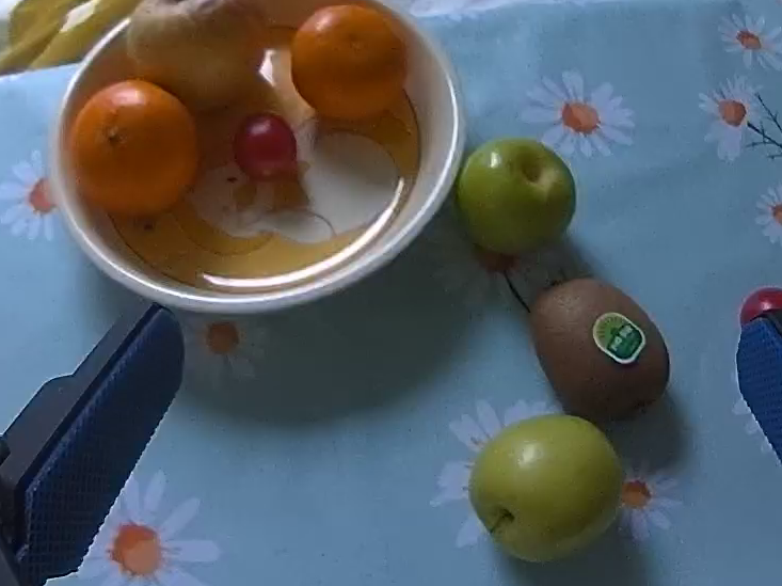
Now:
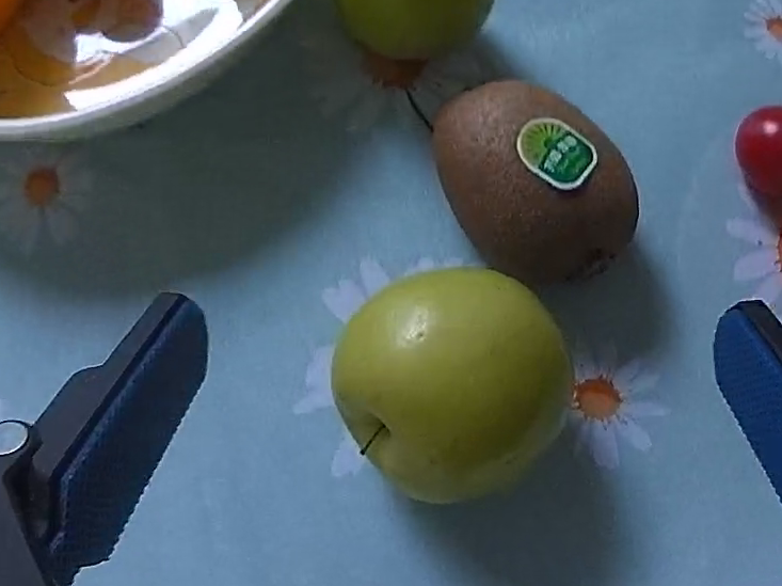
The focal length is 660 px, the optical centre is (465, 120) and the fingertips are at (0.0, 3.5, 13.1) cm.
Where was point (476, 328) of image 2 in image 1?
[570, 454]
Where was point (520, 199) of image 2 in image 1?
[594, 369]
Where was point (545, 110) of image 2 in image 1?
[611, 305]
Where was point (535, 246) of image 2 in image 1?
[601, 399]
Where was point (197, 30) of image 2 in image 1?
[346, 222]
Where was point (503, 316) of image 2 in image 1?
[585, 446]
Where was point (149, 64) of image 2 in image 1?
[309, 248]
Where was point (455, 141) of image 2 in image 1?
[549, 326]
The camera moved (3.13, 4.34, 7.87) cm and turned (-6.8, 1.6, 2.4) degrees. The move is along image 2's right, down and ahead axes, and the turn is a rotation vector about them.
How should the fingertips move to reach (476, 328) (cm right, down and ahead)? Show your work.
Match in image 1: (570, 454)
Lens distortion: too large to triangulate
Depth by eye: about 12.9 cm
Right of the camera = (x - centre x) * depth / focal length = (476 - 465) * 12.9 / 660 = 0.2 cm
Down from the camera = (y - centre y) * depth / focal length = (328 - 120) * 12.9 / 660 = 4.1 cm
Offset = (right, down, depth) - fingertips = (0.2, 4.1, 12.9) - (0.0, 3.5, 13.1) = (0.2, 0.6, -0.2) cm
If I closed now, would that point be between the fingertips? yes
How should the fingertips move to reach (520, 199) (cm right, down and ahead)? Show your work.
Match in image 1: (594, 369)
Lens distortion: too large to triangulate
Depth by eye: about 16.3 cm
Right of the camera = (x - centre x) * depth / focal length = (520 - 465) * 16.3 / 660 = 1.4 cm
Down from the camera = (y - centre y) * depth / focal length = (199 - 120) * 16.3 / 660 = 2.0 cm
Offset = (right, down, depth) - fingertips = (1.4, 2.0, 16.3) - (0.0, 3.5, 13.1) = (1.4, -1.5, 3.2) cm
If I closed now, would that point be between the fingertips? no
